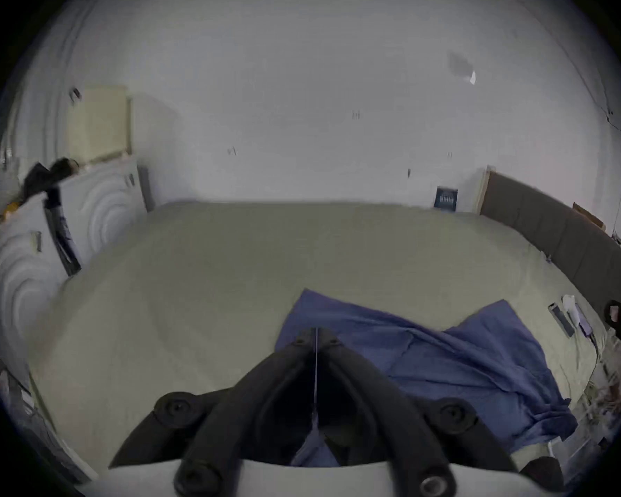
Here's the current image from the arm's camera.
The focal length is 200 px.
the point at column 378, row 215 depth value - 0.837 m
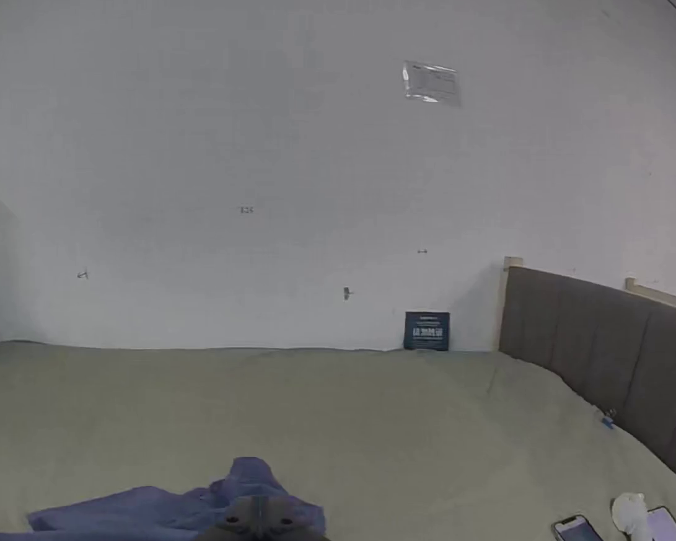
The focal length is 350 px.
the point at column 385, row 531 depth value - 0.367 m
